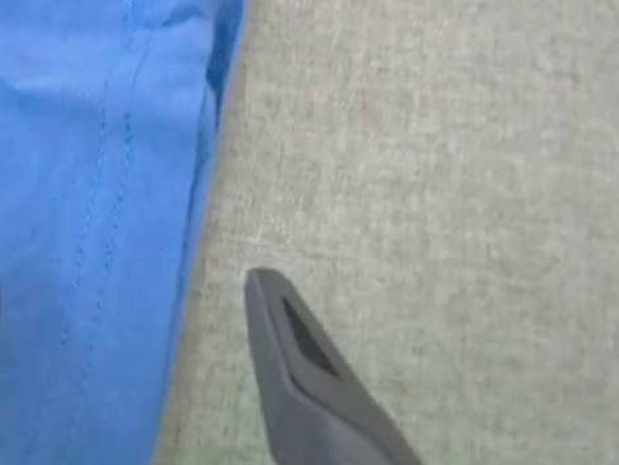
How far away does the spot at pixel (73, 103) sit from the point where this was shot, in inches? ~5.2 inches
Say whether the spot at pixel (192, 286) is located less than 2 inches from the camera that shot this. No
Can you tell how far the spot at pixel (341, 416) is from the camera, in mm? ~84 millimetres
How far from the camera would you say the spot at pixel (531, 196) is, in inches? ~5.9 inches
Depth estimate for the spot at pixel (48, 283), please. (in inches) ~4.8 inches
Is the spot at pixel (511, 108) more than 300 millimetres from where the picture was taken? No
